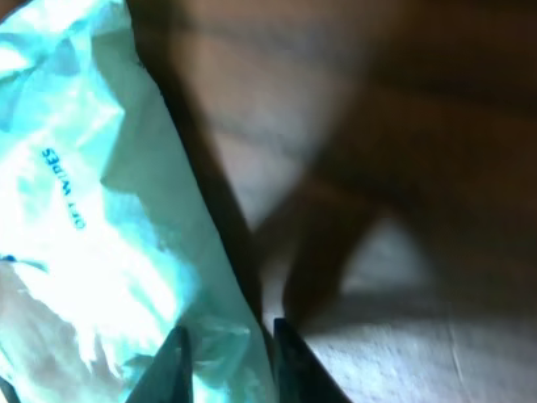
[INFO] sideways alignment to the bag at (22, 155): 34 mm to the left
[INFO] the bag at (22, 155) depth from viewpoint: 74 mm
